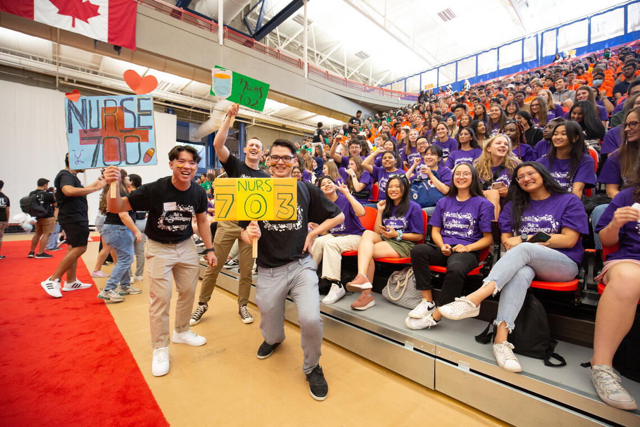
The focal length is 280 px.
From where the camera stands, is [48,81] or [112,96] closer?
[112,96]

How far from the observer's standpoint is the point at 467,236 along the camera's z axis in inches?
91.5

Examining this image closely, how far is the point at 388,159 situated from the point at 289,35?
16632mm

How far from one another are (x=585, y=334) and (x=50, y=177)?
47.8 ft

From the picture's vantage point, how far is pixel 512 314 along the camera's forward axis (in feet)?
5.57

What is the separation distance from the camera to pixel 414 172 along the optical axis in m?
4.31

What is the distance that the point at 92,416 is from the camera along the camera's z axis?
62.3 inches

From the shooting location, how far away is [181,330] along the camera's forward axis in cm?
248

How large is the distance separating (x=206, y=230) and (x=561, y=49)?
18.5 meters

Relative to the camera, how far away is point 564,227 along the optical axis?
1896 mm

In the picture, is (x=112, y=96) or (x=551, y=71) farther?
(x=551, y=71)

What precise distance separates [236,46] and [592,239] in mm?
12133

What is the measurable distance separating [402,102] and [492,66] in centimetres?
532

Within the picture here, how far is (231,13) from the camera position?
1134 cm

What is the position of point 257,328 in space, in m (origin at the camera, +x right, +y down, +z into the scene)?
(-0.62, 1.14, 2.81)

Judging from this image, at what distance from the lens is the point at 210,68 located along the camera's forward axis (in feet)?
32.4

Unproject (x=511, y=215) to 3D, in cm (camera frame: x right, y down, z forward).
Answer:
(147, 2, 216)

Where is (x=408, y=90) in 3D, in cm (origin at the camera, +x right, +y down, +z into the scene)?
(606, -841, 1931)

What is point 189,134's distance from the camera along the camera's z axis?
1600 cm

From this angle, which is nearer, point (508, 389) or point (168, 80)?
point (508, 389)

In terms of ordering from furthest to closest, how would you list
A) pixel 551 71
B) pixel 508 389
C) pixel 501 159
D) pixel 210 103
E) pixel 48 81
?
pixel 210 103 → pixel 48 81 → pixel 551 71 → pixel 501 159 → pixel 508 389

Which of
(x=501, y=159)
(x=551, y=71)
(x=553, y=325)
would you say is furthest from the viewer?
(x=551, y=71)

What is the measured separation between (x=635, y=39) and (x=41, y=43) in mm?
20723
